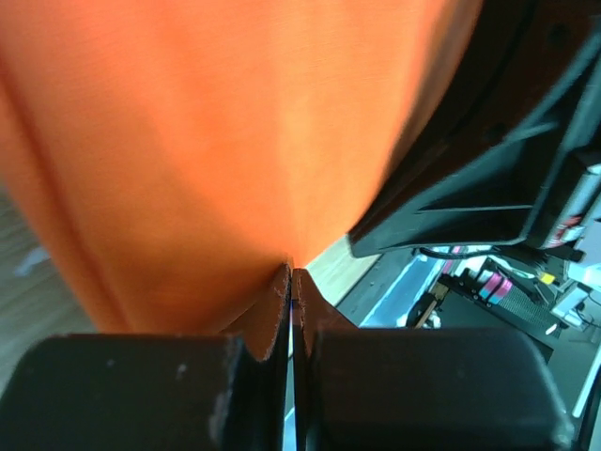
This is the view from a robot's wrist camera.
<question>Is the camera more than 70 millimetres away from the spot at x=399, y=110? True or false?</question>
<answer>true</answer>
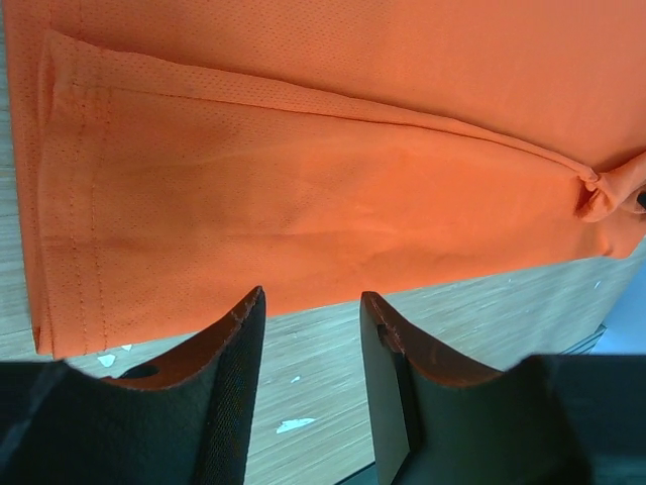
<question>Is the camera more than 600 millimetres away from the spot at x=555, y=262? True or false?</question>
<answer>false</answer>
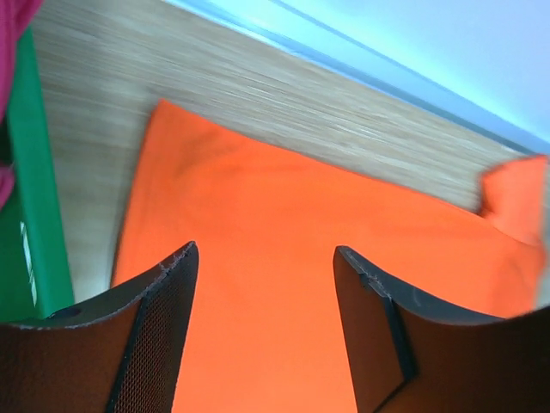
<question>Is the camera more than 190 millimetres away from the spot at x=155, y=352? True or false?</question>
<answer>false</answer>
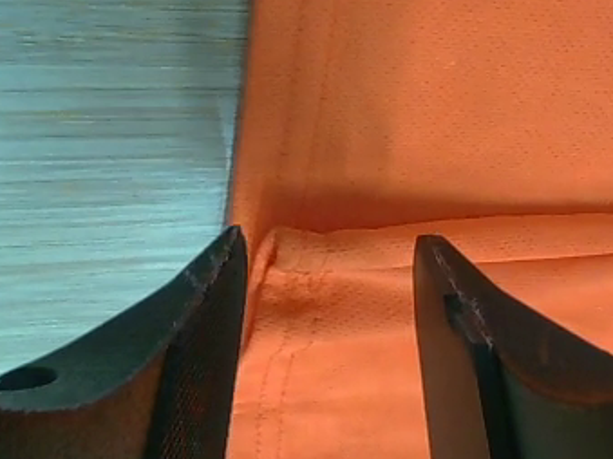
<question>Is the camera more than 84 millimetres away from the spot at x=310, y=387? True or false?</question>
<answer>true</answer>
